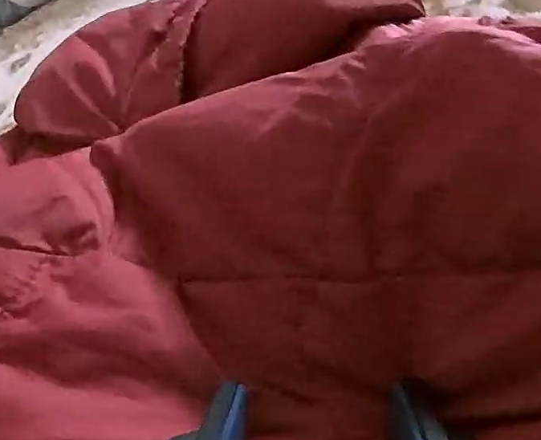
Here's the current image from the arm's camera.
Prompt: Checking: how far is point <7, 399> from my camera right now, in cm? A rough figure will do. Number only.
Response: 11

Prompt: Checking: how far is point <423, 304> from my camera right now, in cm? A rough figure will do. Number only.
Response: 10

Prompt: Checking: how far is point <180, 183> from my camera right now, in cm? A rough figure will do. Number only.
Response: 14

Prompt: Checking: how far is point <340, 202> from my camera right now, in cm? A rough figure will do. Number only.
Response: 12

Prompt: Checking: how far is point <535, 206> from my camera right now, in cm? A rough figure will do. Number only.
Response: 10

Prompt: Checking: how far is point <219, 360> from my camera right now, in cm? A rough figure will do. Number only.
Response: 12

